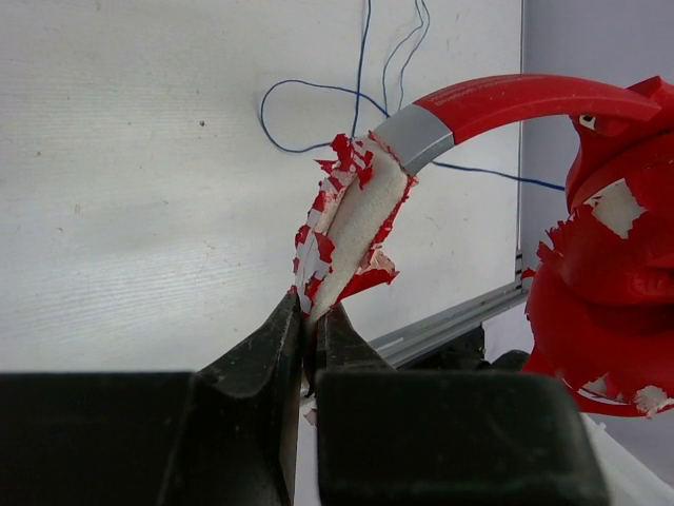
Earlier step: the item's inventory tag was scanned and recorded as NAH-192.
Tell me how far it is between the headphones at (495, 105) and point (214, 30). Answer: Straight line: 33.2 centimetres.
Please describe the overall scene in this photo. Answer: A dark gripper holds a pair of red headphones by the worn headband, whose covering is peeling away to expose pale padding. Behind it is a pale, light-coloured surface with a thin blue cable lying across it. A metallic rail runs along the edge of that surface.
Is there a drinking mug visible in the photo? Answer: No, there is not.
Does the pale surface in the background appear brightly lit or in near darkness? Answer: It appears brightly lit.
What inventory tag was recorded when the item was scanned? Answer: NAH-192
